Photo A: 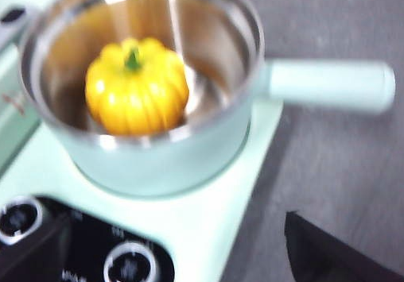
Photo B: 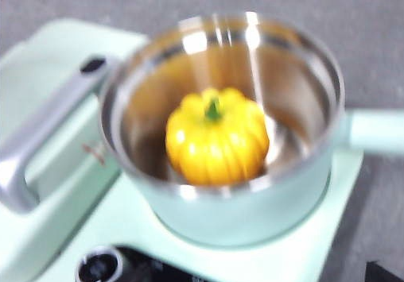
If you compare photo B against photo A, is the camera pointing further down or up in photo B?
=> up
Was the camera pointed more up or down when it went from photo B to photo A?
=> down
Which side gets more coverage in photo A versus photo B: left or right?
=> right
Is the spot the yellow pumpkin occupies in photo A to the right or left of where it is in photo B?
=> left
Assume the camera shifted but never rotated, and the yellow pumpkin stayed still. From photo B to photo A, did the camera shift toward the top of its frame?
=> no
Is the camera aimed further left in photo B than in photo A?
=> yes
